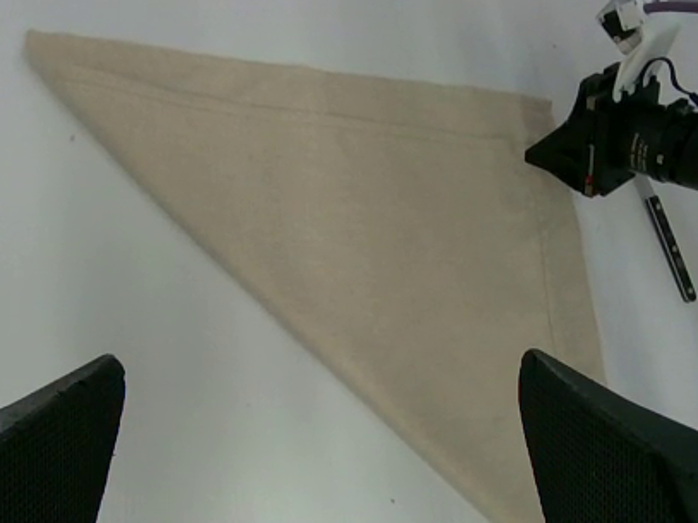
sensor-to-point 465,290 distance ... 23.2 inches.
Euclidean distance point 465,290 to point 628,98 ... 8.0 inches.
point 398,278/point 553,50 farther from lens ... Point 553,50.
